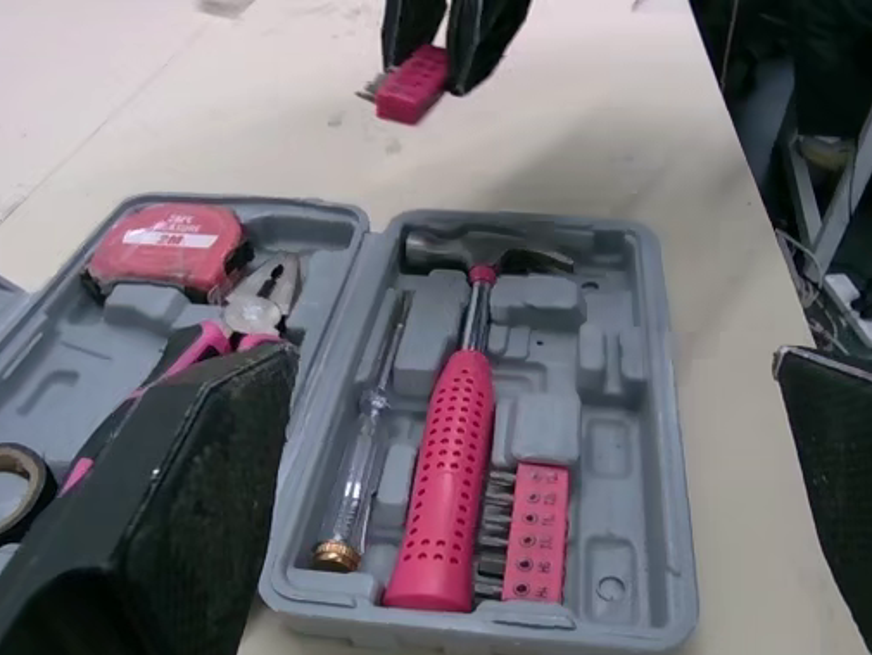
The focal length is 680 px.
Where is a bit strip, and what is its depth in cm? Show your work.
Pixel: (532, 529)
Edge pixels: (509, 530), (564, 536)
Span in pixels = √((564 − 509)² + (536 − 530)²) = 55 px
Actual span ≈ 1.6 cm
Depth = focal length × actual span ÷ span in pixels = 680 × 1.6 ÷ 55 = 19.8 cm
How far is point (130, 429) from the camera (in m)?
0.07
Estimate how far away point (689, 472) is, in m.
0.23
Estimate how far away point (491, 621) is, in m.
0.18
